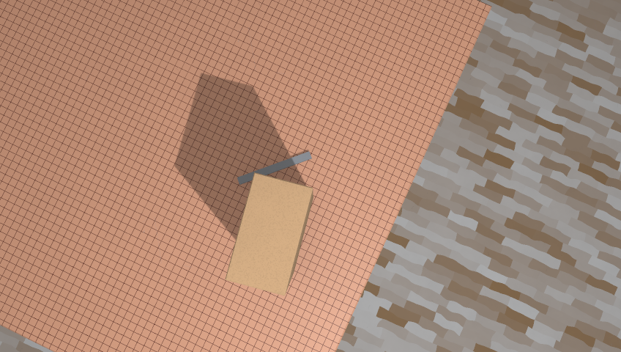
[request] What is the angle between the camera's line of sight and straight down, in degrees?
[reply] 5 deg
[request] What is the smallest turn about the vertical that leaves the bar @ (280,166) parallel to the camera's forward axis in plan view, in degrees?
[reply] 74 deg
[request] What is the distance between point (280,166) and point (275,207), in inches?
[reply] 7.8 in
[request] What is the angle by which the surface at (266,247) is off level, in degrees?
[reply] 0 deg
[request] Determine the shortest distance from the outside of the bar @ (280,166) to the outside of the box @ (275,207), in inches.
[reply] 0.7 in
